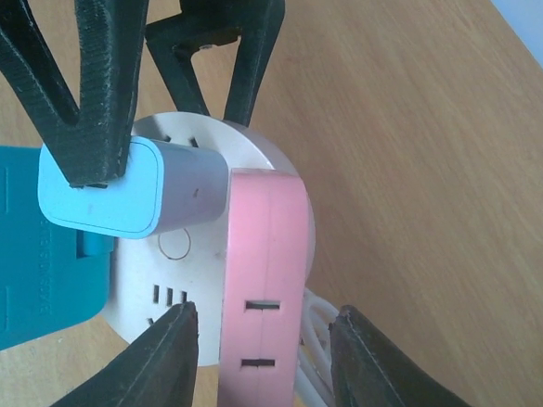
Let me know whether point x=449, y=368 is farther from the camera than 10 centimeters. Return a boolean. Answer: True
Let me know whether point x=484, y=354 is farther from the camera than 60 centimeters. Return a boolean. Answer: False
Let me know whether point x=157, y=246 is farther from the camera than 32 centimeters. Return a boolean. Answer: False
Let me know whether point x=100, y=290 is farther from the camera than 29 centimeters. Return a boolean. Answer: False
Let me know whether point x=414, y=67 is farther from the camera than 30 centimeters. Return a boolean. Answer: True
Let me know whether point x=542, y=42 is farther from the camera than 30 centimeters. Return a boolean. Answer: True
